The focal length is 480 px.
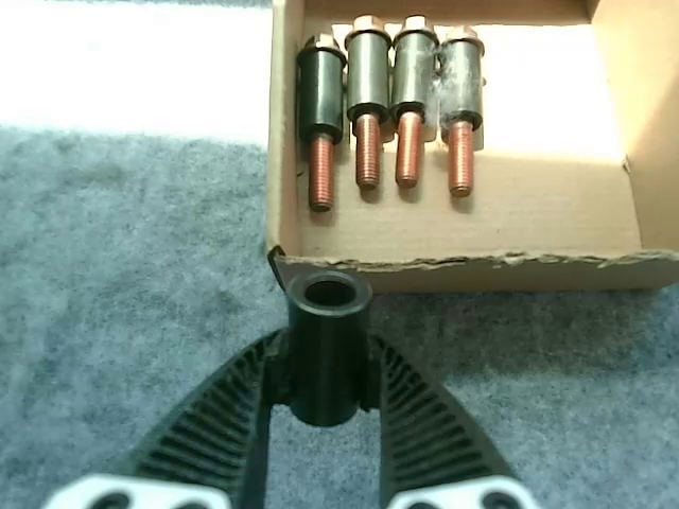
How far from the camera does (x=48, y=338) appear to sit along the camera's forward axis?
0.17 meters

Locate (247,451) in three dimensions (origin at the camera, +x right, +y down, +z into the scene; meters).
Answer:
(-0.018, 0.035, 0.085)

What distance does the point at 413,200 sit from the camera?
7.66 inches

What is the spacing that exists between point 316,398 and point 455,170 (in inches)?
4.46

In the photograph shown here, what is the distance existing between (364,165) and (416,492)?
0.13 m

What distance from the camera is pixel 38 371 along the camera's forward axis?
0.17 m

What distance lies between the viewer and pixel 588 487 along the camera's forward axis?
0.17 m

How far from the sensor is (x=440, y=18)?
0.22 m

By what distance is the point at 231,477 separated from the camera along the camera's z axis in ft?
0.27

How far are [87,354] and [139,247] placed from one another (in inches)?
1.66

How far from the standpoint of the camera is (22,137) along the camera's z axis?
0.20 m

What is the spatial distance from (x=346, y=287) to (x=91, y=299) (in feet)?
0.37

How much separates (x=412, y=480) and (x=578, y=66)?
20.9 cm

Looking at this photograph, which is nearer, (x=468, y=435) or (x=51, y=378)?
(x=468, y=435)

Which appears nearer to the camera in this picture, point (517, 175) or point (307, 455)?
point (307, 455)

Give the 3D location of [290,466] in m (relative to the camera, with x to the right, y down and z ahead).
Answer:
(-0.021, 0.071, 0.162)

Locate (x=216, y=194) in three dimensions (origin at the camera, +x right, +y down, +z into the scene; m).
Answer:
(-0.054, -0.024, 0.192)

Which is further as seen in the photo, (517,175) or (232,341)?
(517,175)

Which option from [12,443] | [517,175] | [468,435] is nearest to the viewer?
[468,435]

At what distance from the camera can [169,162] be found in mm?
195

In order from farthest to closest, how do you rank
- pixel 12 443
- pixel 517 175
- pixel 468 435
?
pixel 517 175 > pixel 12 443 > pixel 468 435

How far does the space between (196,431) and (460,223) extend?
0.14 metres

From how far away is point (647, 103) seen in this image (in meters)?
0.19
